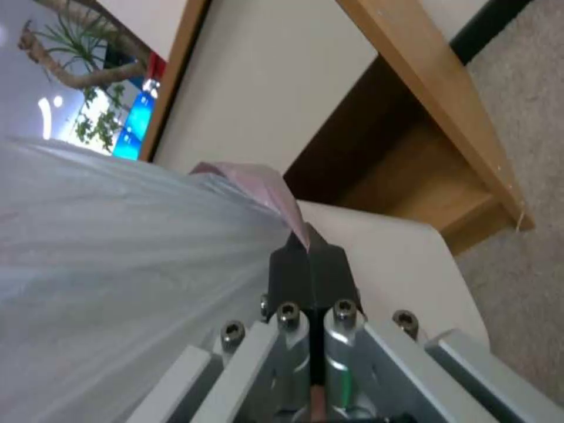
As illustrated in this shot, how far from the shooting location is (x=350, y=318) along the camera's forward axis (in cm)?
8.8

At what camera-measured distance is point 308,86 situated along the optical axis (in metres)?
0.32

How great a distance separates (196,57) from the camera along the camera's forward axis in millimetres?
307

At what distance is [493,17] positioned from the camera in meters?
0.56

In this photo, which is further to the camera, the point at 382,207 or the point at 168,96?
the point at 382,207

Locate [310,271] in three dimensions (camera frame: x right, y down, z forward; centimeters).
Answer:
(1.1, 1.6, 11.0)

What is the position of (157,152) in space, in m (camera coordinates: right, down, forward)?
(-0.171, -0.063, 0.391)

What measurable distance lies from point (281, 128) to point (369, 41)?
12.3 centimetres

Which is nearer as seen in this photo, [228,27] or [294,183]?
[228,27]

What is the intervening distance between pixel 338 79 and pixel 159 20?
52.0 centimetres

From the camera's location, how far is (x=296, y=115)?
13.38 inches

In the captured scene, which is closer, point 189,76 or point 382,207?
point 189,76

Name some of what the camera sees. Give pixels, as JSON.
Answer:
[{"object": "trash can", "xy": [405, 259]}]

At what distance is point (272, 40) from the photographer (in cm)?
29.1

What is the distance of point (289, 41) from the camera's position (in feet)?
0.95

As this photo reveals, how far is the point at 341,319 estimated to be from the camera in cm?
8.8

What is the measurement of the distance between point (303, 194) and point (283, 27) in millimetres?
493

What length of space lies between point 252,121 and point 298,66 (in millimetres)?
77
